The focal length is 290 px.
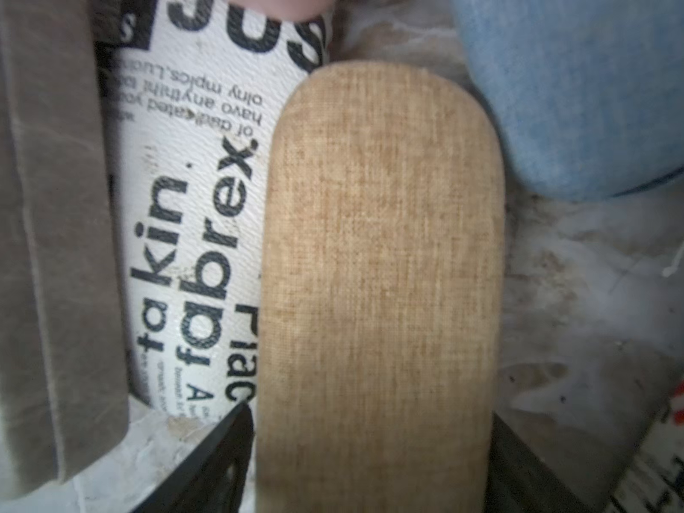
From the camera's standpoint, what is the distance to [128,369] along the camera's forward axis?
92 millimetres

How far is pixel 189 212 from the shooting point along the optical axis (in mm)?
83

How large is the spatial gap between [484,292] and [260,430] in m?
0.061

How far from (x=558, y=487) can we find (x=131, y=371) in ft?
0.381

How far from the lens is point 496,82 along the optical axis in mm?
68

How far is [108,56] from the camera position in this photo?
82 millimetres

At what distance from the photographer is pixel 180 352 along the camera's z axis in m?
0.087

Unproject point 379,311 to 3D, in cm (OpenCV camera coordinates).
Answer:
(0.9, 1.1, 6.4)

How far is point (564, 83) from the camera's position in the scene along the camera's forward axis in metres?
0.062

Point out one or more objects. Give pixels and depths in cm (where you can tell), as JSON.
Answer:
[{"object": "tabletop", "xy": [600, 266], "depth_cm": 8.5}, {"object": "tan glasses case", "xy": [378, 289]}]

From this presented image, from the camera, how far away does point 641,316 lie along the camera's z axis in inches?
3.24

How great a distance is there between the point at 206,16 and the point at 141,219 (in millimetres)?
53

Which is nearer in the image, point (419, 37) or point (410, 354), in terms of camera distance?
point (410, 354)

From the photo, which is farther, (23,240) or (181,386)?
(181,386)

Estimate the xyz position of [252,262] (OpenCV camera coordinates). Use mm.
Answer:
(-25, 2, 84)

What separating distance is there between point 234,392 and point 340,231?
0.199 ft

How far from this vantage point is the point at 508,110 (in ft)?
0.224

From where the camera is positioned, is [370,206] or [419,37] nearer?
[370,206]
